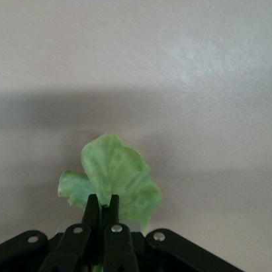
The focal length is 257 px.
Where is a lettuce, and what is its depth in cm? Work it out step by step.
Position in the image: (113, 180)
Opposite edges: (82, 164), (158, 204)
Apparent span = √((158 - 82)² + (204 - 164)²) = 86 px
Actual span ≈ 5.7 cm
Depth = focal length × actual span / apparent span = 257 × 5.7 / 86 = 17.0 cm
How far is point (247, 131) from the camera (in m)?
0.188
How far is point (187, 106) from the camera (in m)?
0.188
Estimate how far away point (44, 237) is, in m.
0.111
